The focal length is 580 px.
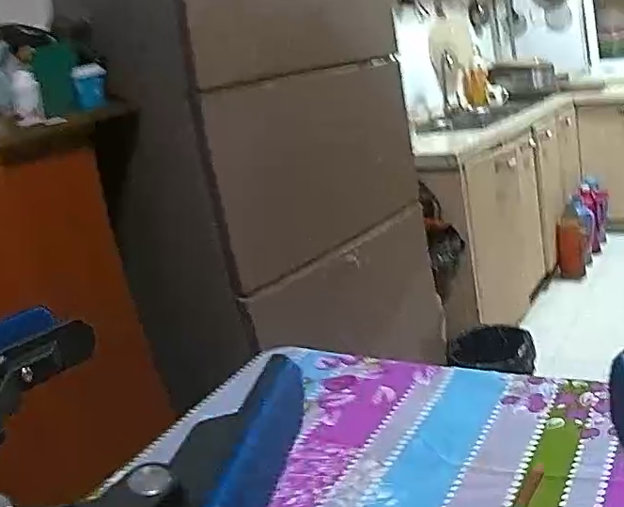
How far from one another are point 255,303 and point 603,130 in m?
2.371

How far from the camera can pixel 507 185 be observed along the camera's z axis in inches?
76.57

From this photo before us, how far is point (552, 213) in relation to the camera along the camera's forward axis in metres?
2.384

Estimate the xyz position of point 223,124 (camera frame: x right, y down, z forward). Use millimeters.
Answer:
(-149, -203, 913)

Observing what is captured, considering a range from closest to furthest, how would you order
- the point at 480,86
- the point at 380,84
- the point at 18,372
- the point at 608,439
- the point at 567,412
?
the point at 18,372 < the point at 608,439 < the point at 567,412 < the point at 380,84 < the point at 480,86

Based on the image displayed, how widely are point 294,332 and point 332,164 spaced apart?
32.4 centimetres

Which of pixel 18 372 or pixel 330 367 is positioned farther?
pixel 330 367

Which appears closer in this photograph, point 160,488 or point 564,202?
point 160,488

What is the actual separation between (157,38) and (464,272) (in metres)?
1.223

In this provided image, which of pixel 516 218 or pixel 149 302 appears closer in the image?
pixel 149 302

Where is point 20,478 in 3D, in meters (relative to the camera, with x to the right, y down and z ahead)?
(-0.546, 0.394, 0.886)

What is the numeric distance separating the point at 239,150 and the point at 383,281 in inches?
18.60

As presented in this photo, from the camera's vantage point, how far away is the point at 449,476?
0.501 m

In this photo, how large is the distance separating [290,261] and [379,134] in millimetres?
356

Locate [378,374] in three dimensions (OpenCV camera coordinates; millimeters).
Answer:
(79, 150, 704)

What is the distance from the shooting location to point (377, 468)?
0.539 metres

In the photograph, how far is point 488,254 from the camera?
6.052 ft

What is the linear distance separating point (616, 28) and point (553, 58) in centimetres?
43.9

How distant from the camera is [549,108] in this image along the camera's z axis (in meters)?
2.361

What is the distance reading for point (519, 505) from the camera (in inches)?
17.19

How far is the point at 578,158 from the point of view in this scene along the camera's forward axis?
268.5 centimetres

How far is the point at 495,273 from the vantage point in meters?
1.920

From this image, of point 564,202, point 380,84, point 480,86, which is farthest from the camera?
point 480,86
